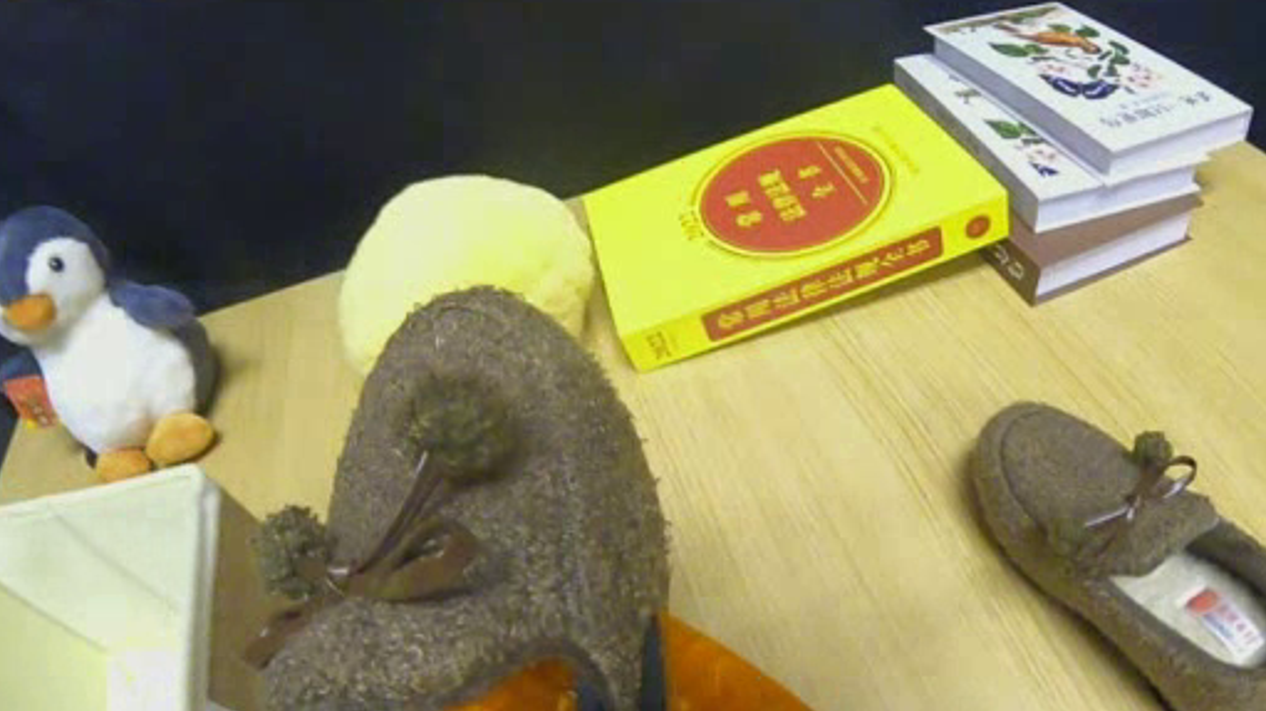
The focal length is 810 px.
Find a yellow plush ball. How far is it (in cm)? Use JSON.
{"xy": [467, 261], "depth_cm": 45.9}
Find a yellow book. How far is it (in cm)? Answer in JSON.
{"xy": [789, 224], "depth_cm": 51.5}
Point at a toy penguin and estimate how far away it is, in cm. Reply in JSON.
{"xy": [95, 340], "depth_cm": 47.3}
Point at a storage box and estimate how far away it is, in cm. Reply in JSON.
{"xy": [45, 707], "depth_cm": 29.2}
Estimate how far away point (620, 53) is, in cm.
67.7
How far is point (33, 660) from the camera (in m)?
0.303
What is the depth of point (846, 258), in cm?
48.1
